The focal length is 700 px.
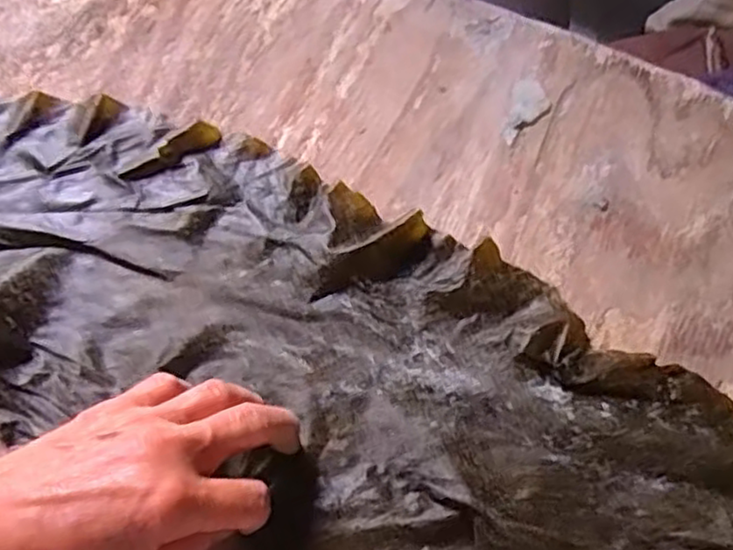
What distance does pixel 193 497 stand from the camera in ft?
0.895

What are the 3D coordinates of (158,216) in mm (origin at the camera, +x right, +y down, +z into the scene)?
(-121, -32, 418)

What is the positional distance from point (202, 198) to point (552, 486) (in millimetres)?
254

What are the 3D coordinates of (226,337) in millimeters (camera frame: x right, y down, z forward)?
(-76, 35, 381)

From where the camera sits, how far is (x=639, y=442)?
13.50 inches

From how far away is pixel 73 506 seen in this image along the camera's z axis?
261mm

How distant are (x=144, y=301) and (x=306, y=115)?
6.15 inches

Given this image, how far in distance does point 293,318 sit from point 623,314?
0.184 m

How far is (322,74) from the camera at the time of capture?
47.2 cm

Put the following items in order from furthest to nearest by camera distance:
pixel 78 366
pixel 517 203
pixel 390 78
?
pixel 390 78
pixel 517 203
pixel 78 366

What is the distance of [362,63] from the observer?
1.567ft

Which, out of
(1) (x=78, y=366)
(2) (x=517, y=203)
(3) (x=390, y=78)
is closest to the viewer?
(1) (x=78, y=366)

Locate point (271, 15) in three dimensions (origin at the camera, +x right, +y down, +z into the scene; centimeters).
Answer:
(-6.3, -17.1, 49.6)

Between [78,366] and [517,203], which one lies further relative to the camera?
[517,203]

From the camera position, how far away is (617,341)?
0.384 metres

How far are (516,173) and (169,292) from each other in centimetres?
21.8

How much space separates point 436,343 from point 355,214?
3.54 inches

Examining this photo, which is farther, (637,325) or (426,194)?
(426,194)

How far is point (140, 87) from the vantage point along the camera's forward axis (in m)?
0.464

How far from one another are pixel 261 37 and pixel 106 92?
10.6 cm

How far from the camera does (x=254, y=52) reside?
0.481 m

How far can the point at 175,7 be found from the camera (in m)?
0.498
